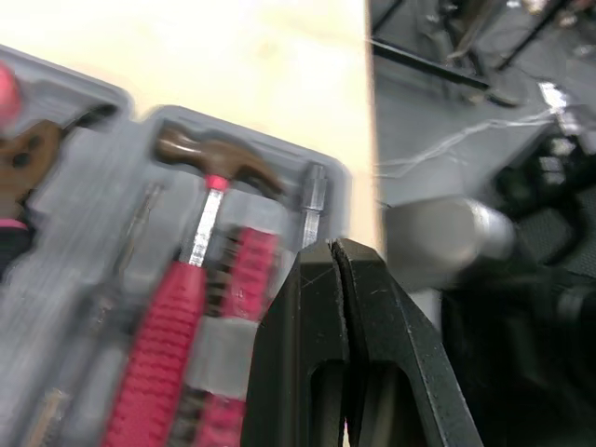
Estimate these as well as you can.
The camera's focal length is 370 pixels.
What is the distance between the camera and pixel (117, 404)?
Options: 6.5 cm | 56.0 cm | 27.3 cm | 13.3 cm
13.3 cm
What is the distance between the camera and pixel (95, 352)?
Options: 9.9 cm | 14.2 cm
14.2 cm
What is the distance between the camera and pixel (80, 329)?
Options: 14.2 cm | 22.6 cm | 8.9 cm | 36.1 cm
14.2 cm
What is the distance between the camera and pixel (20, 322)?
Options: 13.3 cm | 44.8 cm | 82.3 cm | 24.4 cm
13.3 cm
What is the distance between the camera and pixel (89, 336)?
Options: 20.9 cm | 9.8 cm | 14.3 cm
14.3 cm
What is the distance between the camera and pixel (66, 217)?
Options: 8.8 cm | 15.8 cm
15.8 cm
